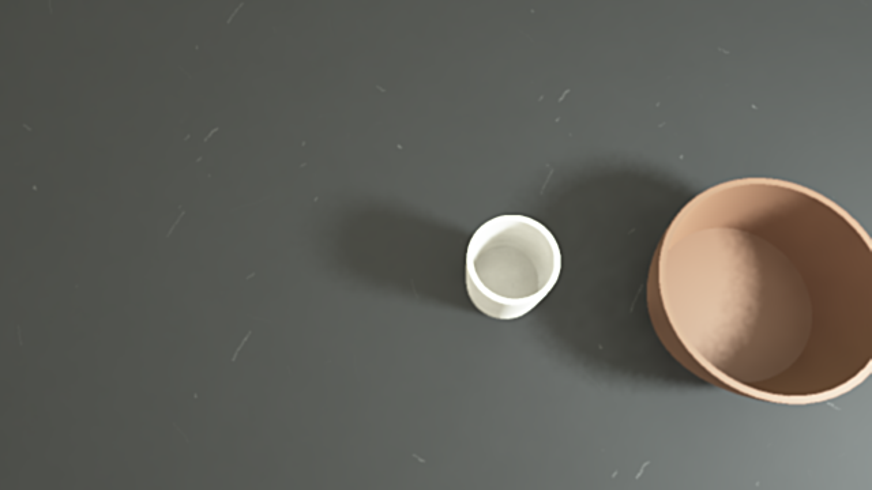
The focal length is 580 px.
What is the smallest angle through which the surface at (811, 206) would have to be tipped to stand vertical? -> 6°
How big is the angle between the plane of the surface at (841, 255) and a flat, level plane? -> 80°
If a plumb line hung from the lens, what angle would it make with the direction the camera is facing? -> 17°
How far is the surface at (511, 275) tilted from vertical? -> 90°
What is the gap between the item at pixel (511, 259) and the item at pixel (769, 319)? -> 6.1 centimeters
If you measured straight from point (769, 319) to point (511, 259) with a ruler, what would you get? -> 18.1 centimeters
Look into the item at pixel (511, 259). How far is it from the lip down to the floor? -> 5.6 centimeters
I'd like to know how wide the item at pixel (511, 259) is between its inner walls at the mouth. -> 5.1 centimeters
